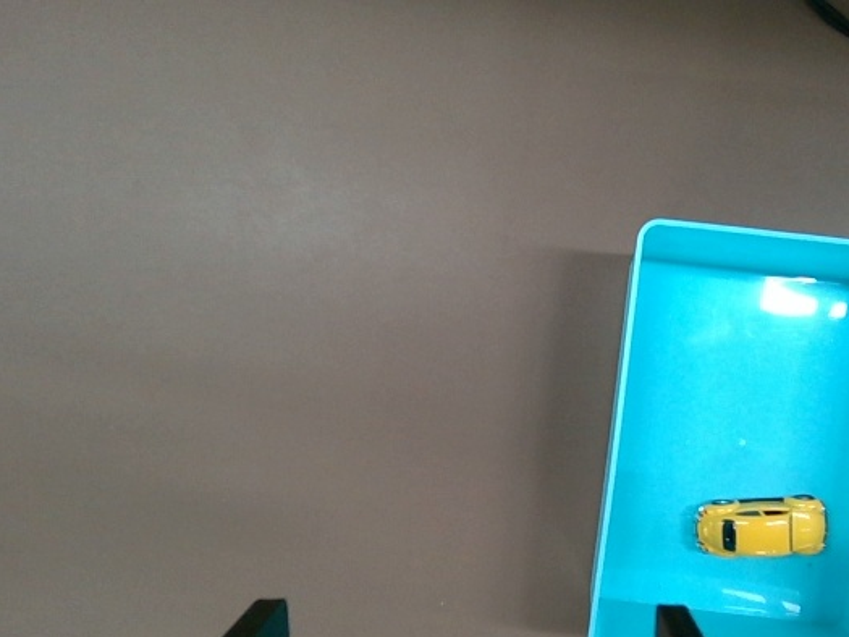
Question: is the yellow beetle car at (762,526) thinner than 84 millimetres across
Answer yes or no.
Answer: Yes

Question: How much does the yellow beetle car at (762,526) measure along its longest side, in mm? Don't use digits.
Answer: One hundred two millimetres

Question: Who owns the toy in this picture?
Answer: I can't tell from the photo who owns it.

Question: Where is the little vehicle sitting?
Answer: It is inside the blue bin.

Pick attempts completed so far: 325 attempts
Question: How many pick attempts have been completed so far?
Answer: So far, 325 attempts have been completed.

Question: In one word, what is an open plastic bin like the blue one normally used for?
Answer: Storage

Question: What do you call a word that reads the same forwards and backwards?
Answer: A palindrome

